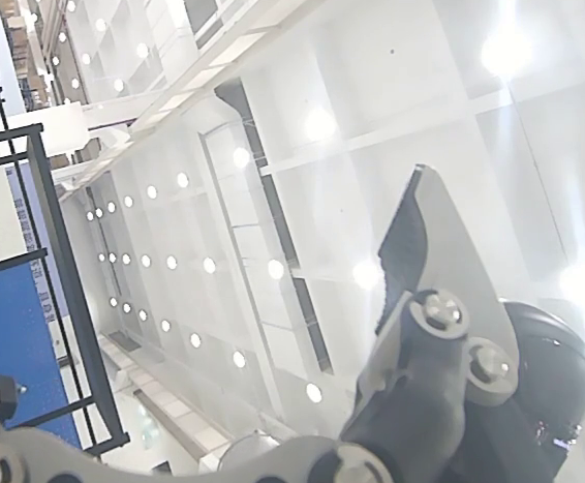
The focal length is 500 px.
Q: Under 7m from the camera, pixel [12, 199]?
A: yes
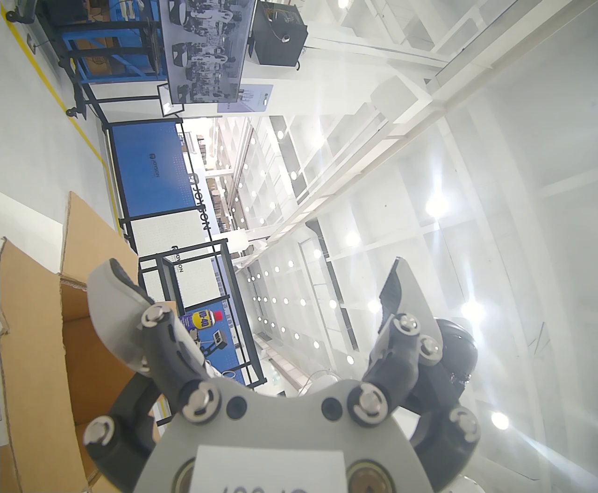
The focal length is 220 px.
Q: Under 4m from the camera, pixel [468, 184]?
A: yes
